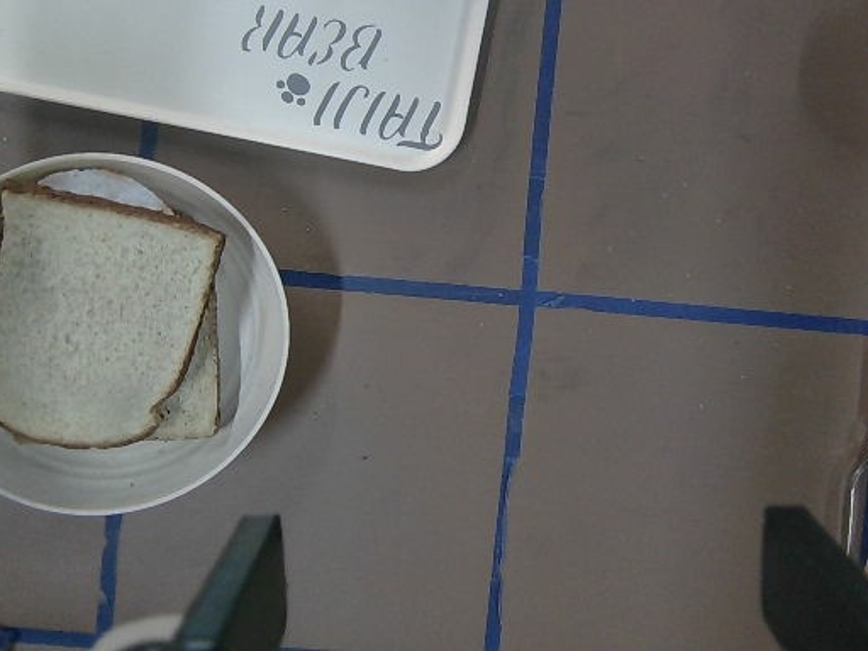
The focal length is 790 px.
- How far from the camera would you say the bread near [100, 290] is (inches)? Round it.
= 17
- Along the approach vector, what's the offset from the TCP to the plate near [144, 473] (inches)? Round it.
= 12
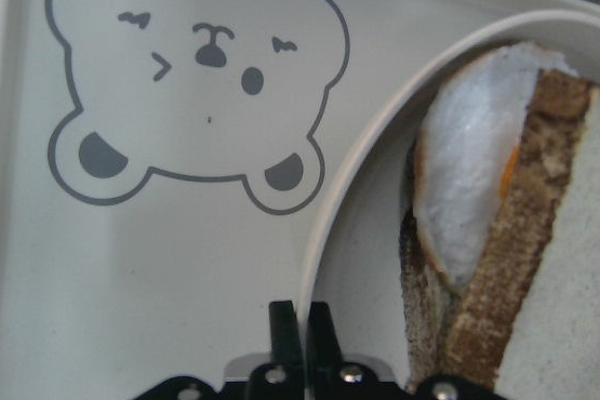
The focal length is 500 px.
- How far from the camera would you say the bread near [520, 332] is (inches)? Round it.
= 6
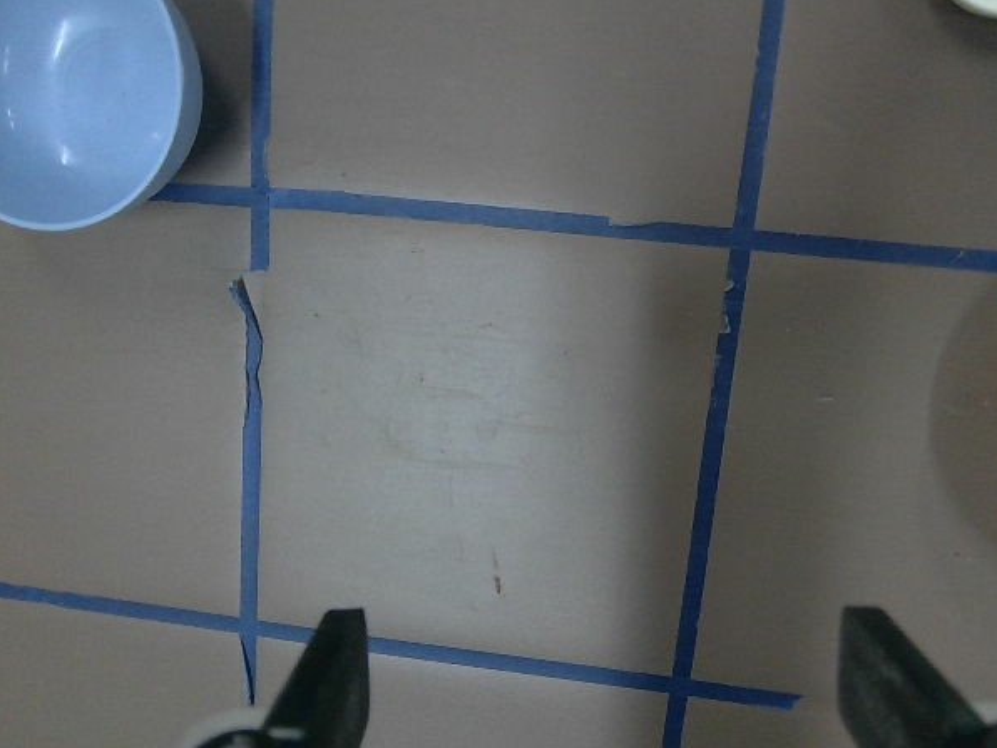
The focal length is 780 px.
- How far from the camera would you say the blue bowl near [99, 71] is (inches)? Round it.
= 15
